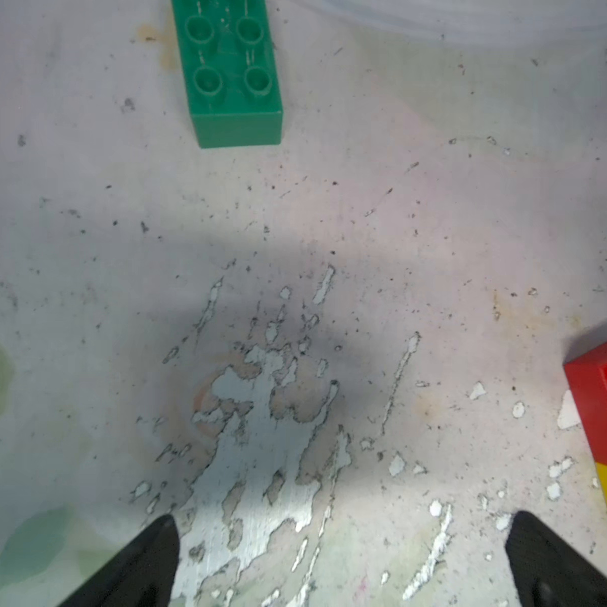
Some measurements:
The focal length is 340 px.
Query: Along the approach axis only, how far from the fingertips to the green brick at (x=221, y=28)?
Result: 3.4 in
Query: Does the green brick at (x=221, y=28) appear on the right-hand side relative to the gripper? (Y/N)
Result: N
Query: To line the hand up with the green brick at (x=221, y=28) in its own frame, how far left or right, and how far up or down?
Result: left by 1.7 in, up by 4.7 in
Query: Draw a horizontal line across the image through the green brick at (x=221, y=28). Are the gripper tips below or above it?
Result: below
